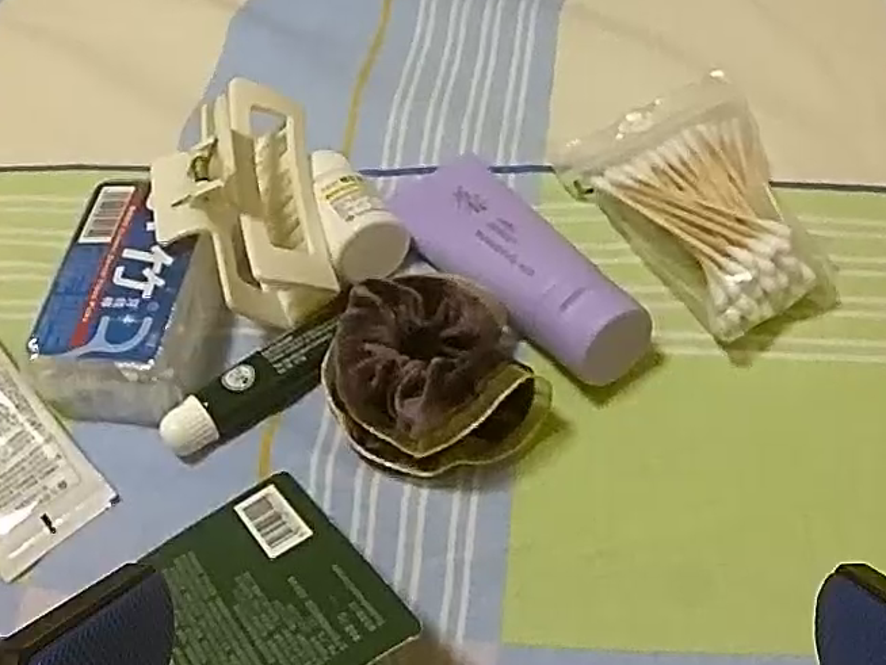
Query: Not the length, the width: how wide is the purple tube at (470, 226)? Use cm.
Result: 2.7 cm.
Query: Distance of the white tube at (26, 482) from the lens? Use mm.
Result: 285 mm.
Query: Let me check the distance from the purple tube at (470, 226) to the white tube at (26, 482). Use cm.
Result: 16.1 cm.
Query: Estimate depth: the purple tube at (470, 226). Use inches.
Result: 12.5 in.
